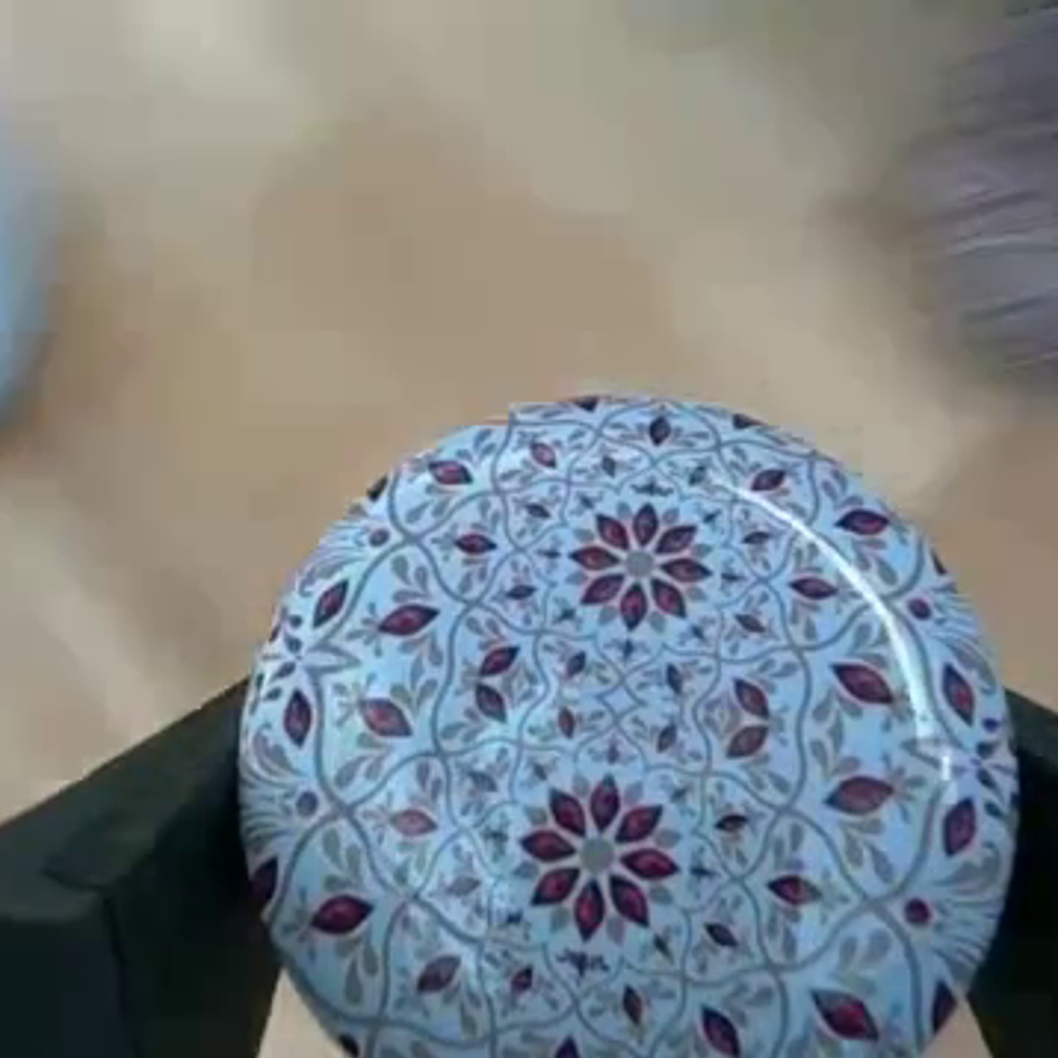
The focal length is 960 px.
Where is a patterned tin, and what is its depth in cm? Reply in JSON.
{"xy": [628, 743], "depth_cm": 7.1}
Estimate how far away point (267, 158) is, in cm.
23.7
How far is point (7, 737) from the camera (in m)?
0.226
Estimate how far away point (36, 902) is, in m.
0.054
